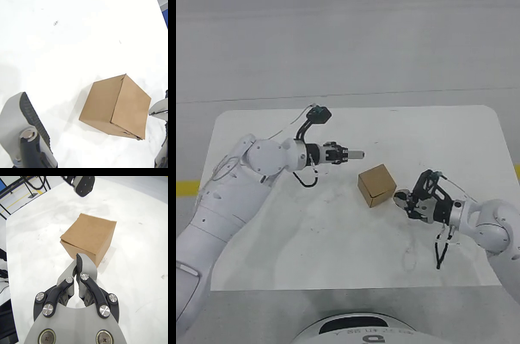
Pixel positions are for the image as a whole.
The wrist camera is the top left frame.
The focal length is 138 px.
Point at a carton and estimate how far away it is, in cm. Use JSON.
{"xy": [114, 106], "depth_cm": 19.2}
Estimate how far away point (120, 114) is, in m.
0.20
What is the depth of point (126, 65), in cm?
33.8
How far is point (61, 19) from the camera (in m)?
0.23
